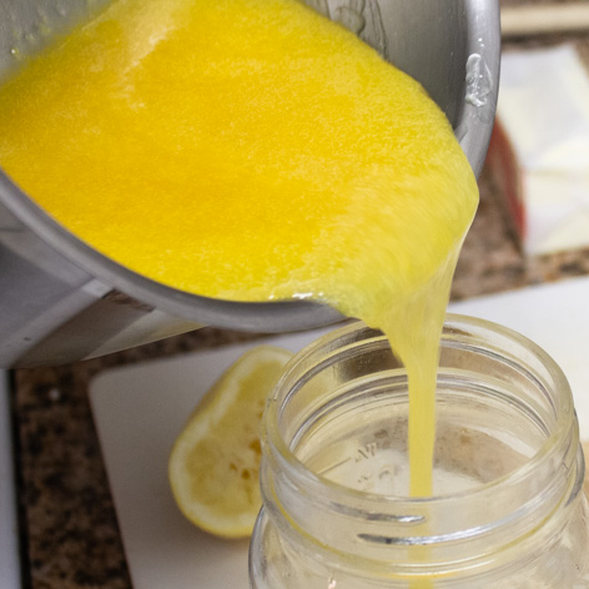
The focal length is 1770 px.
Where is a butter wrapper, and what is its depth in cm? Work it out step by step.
Location: (557, 154)
Opposite edges: (537, 51), (577, 246)
Size in pixels = √((577 − 537)² + (246 − 51)²) = 199 px
True size ≈ 6.9 cm
Distance = focal length × true size / size in pixels = 1770 × 6.9 / 199 = 61.4 cm
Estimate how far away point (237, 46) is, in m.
0.45
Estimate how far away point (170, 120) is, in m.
0.43
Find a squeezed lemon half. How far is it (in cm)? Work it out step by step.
Location: (227, 447)
Opposite edges: (205, 529), (255, 347)
Size in pixels = √((255 − 205)² + (529 − 347)²) = 189 px
True size ≈ 5.3 cm
Distance = focal length × true size / size in pixels = 1770 × 5.3 / 189 = 49.6 cm
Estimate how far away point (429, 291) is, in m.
0.41
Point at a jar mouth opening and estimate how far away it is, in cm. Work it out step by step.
Location: (389, 377)
Opposite edges: (262, 427), (574, 429)
Size in pixels = √((574 − 262)² + (429 − 427)²) = 312 px
True size ≈ 7.5 cm
Distance = focal length × true size / size in pixels = 1770 × 7.5 / 312 = 42.5 cm
